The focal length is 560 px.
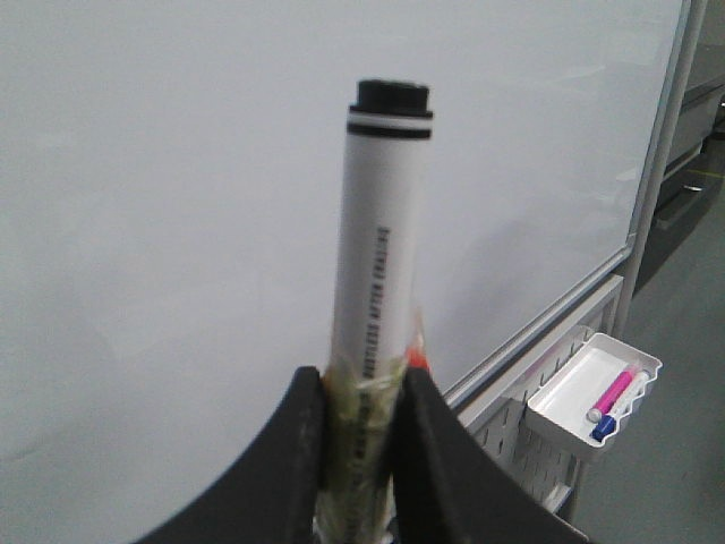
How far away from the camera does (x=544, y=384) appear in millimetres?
656

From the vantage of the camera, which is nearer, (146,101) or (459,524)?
(459,524)

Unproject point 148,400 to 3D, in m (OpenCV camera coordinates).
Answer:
(-0.087, 0.061, 0.228)

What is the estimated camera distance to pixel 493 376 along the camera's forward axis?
53.7 cm

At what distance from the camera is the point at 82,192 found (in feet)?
0.601

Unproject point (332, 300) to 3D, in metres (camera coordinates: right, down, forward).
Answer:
(-0.016, 0.027, 0.296)

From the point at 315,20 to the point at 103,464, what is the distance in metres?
0.197

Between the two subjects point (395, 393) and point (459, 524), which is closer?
point (459, 524)

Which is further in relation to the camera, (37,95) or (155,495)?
(155,495)

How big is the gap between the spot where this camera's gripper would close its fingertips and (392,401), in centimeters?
1.7

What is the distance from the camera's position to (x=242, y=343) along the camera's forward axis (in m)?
0.257

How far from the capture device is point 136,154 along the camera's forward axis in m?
0.193

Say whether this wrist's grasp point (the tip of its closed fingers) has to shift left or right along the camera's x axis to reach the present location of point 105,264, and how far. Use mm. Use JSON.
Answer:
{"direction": "left", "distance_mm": 89}

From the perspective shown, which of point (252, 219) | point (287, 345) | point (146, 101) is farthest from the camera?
point (287, 345)

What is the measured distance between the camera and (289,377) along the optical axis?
0.290 metres

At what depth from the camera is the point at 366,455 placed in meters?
0.102

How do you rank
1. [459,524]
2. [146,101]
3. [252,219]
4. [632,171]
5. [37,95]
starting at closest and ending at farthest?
[459,524], [37,95], [146,101], [252,219], [632,171]

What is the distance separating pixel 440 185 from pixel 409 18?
10.1 centimetres

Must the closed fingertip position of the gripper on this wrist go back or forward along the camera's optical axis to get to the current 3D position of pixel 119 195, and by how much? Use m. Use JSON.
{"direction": "forward", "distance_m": 0.076}

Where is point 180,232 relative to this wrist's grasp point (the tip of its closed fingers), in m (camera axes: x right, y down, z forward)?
(-0.070, -0.039, 0.098)

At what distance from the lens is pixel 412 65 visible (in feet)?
0.946

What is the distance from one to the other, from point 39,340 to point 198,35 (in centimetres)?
11.7

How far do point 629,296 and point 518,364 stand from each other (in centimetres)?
28.3

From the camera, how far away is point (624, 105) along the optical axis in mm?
551

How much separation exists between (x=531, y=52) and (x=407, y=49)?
136mm

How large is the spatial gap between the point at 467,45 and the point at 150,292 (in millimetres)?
220

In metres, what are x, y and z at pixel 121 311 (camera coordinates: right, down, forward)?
(-0.089, 0.022, 0.206)
